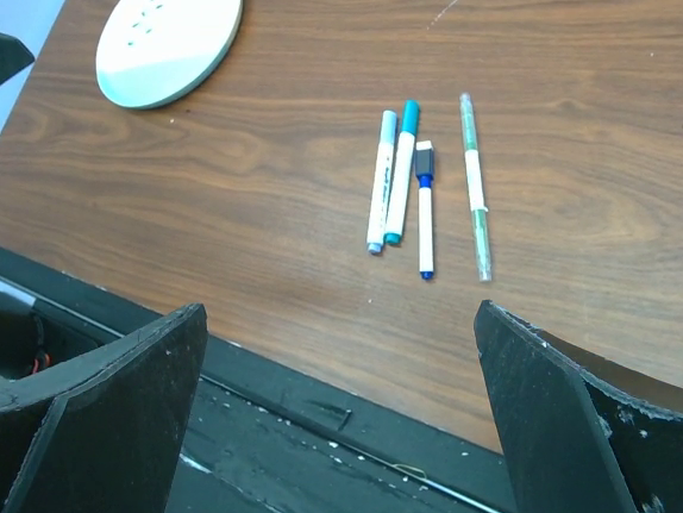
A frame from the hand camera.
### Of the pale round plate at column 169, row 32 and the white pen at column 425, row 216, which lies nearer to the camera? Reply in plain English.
Of the white pen at column 425, row 216 and the pale round plate at column 169, row 32, the one nearer the lens is the white pen.

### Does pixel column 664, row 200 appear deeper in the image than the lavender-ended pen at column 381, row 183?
No

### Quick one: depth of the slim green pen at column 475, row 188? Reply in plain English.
In this image, the depth of the slim green pen at column 475, row 188 is roughly 13.7 inches.

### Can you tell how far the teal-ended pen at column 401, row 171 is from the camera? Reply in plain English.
Looking through the camera, the teal-ended pen at column 401, row 171 is about 14.9 inches away.

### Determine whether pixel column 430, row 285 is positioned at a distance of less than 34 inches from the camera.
Yes

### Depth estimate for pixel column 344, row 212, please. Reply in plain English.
The depth at pixel column 344, row 212 is 15.5 inches.

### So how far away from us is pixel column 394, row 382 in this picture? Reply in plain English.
The depth at pixel column 394, row 382 is 13.4 inches.

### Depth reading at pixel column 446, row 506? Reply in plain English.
Pixel column 446, row 506 lies at roughly 11.9 inches from the camera.

